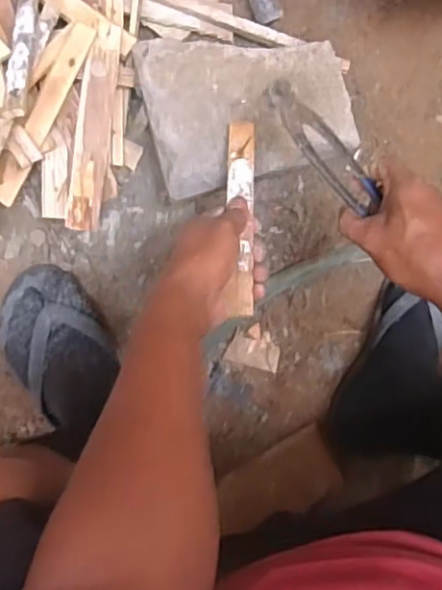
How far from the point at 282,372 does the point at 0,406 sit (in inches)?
12.71

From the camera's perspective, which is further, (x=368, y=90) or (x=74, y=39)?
(x=368, y=90)

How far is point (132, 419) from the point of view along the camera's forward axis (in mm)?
394

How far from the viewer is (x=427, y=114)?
0.762m

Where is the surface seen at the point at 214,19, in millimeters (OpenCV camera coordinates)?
(-8, -321, 685)

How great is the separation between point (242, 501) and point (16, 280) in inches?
14.07

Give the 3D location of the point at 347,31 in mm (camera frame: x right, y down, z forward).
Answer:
(158, -330, 735)

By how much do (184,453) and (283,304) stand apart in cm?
40.6

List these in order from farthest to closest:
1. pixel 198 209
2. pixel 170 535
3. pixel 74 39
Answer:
pixel 198 209
pixel 74 39
pixel 170 535

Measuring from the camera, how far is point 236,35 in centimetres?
70.3

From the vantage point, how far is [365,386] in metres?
0.782

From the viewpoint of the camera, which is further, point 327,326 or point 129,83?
point 327,326

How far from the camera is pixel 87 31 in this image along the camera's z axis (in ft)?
1.980

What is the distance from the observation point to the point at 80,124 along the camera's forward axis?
624 millimetres

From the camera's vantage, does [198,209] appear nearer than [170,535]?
No

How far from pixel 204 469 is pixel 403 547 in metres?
0.132

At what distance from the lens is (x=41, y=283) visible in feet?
2.287

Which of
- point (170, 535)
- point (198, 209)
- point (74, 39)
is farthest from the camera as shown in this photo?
point (198, 209)

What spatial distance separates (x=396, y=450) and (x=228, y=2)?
1.875ft

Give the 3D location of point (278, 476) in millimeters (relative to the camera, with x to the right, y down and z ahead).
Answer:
(67, 202, 783)

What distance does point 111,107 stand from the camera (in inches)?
25.41

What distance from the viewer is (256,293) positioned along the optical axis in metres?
0.558

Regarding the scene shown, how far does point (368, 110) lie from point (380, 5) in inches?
5.30
